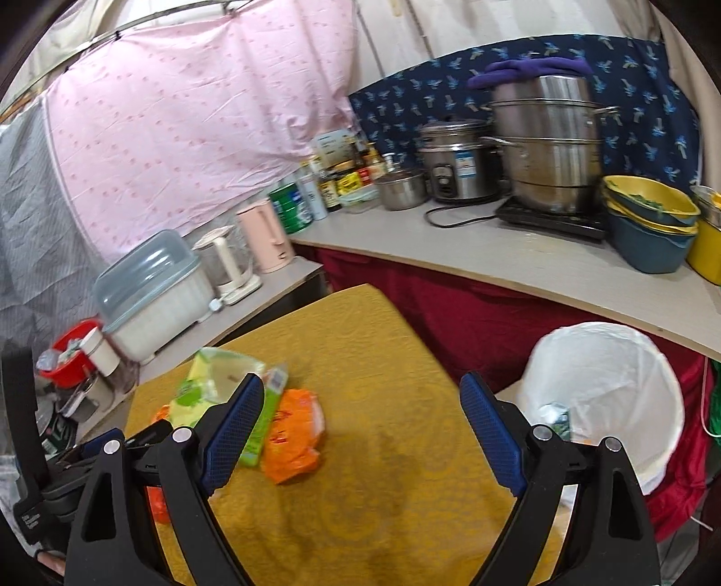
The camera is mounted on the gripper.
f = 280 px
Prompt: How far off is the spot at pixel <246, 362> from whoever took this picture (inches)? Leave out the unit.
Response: 12.9

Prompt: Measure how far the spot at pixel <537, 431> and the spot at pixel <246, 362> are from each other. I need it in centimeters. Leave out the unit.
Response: 33.1

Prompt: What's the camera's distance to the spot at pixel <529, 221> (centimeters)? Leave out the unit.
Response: 53.3

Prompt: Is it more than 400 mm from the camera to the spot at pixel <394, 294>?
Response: yes

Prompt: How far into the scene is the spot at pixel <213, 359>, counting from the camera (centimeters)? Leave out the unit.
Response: 29.4

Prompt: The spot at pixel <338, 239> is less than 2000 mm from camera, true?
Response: yes

